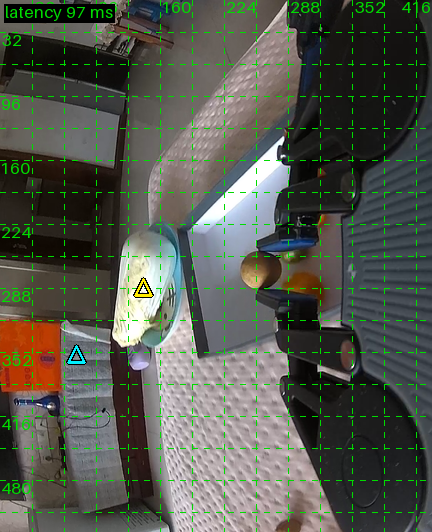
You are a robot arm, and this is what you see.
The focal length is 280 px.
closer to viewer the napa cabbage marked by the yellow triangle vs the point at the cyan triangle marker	The napa cabbage marked by the yellow triangle
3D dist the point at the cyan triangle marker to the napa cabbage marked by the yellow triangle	1319 millimetres
